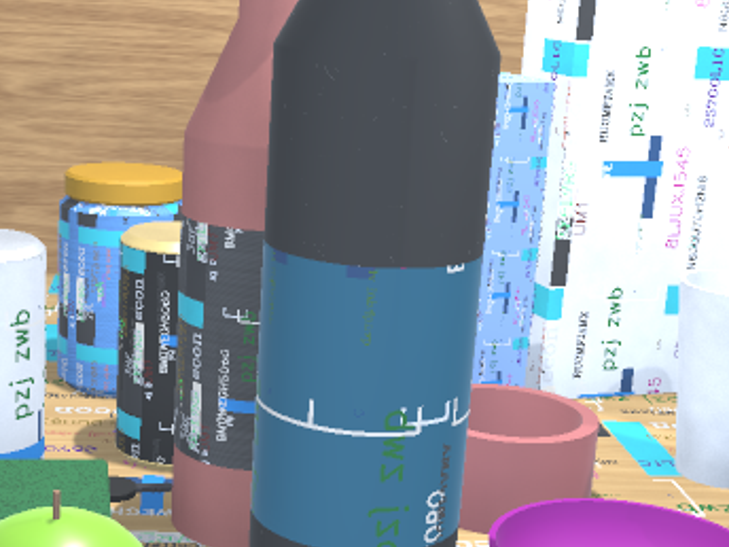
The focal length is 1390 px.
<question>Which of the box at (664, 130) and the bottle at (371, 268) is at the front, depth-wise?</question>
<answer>The bottle</answer>
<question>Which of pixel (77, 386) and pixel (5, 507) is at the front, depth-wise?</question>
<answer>Pixel (5, 507)</answer>
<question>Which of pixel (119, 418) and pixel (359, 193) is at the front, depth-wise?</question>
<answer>Pixel (359, 193)</answer>
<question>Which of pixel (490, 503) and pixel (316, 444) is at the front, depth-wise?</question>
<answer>Pixel (316, 444)</answer>
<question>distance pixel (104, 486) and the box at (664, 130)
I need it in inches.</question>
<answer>17 inches</answer>
